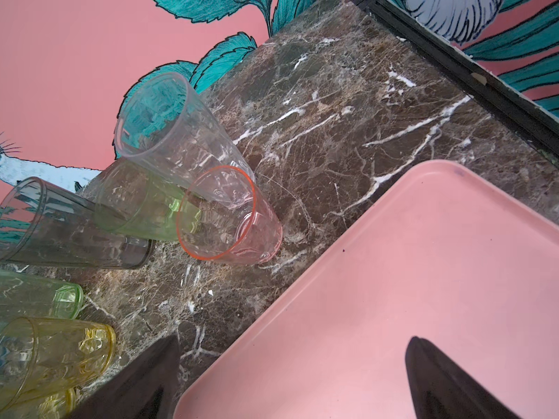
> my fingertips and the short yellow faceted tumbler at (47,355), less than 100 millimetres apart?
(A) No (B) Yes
(A)
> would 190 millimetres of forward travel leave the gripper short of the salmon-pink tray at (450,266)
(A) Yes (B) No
(B)
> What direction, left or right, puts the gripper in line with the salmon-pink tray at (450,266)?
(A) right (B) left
(A)
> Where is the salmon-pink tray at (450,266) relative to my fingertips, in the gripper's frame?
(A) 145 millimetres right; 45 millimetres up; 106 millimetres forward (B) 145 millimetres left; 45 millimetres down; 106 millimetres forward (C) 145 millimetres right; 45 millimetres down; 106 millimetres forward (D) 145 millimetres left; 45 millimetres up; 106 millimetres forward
(C)
